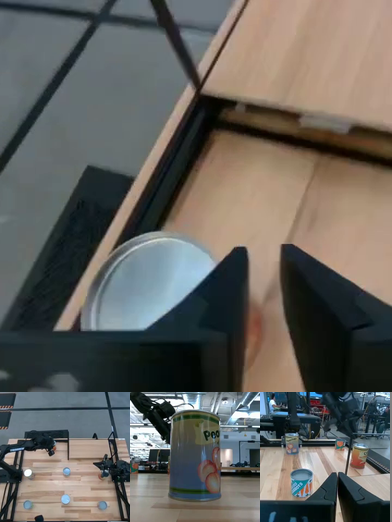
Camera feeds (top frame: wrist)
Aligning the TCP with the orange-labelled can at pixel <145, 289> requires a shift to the left.
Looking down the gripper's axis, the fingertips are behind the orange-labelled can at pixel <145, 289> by 1.5 in.
